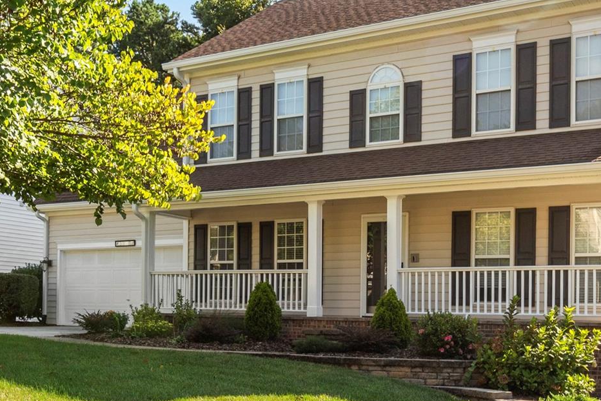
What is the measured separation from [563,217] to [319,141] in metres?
5.39

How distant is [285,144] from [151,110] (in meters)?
6.34

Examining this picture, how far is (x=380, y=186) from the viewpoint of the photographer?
671 inches

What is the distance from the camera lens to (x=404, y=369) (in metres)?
14.6

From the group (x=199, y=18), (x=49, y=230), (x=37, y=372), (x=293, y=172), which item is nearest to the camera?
(x=37, y=372)

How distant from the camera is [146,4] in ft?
122

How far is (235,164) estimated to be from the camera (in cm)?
2083

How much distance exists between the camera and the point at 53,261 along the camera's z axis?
83.0 ft

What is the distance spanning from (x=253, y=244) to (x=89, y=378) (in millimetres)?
9091

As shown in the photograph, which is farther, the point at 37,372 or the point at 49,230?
the point at 49,230

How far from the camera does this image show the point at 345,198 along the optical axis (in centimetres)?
1795

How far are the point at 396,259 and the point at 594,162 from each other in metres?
3.86

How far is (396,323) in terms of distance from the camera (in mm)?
15947

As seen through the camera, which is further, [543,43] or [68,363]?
[543,43]

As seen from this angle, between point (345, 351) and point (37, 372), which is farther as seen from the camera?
point (345, 351)

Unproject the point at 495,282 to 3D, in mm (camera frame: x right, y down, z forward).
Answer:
(3371, 1400, 16698)

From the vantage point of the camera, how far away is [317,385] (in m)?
12.9

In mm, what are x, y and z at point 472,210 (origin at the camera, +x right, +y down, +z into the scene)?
(3216, 167, 17894)

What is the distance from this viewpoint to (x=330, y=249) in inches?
778

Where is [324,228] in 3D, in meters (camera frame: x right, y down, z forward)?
(0.49, 0.56, 19.88)

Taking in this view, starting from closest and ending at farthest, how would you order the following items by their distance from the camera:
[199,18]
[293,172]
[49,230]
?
[293,172] → [49,230] → [199,18]

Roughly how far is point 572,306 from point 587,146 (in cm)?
262

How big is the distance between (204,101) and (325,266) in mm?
4481
